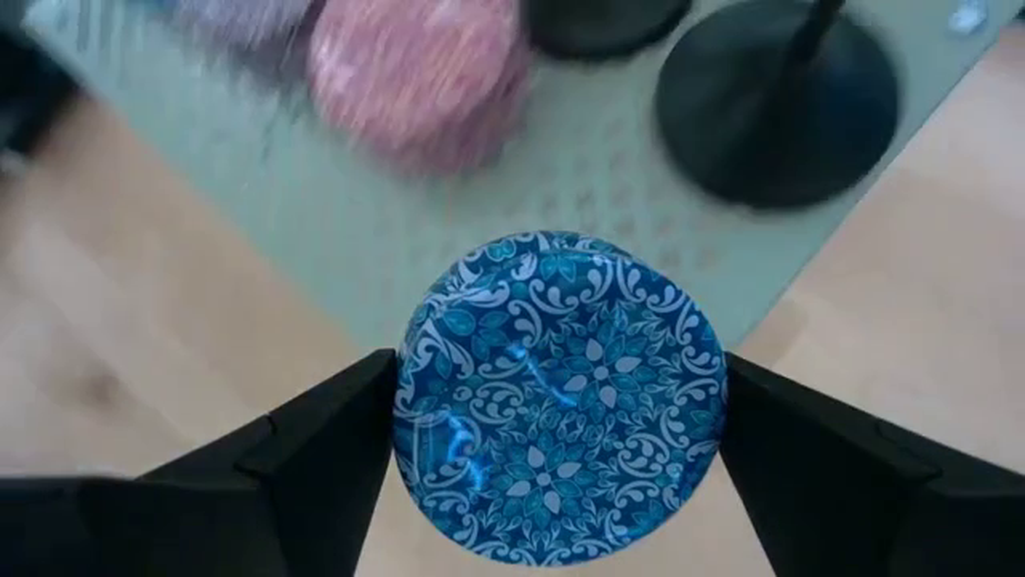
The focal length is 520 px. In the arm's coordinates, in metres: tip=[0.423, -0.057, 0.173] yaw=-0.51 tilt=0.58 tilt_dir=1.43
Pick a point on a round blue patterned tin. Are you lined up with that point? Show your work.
Round blue patterned tin: pixel (559, 395)
Going straight down, the gripper lands at: (559, 373)
Error right in the picture ~ 0.003 m
Error up in the picture ~ -0.003 m
Picture right, in the arm's axes = (cos(yaw), sin(yaw)) = (cos(-0.51), sin(-0.51)) = (0.873, -0.488)
Picture up, in the arm's axes = (-sin(yaw), cos(yaw)) = (0.488, 0.873)
Move = error right * picture right + error up * picture up = 0.003 * (0.873, -0.488) + (-0.003) * (0.488, 0.873) = (0.001, -0.004) m
New position = tip + move = (0.423, -0.057) + (0.001, -0.004) = (0.424, -0.061) m
Distance to move = sqrt(0.001**2 + (-0.004)**2) = 0.004 m
Lined up (within 0.02 m)? 0.004 < 0.02, so yes
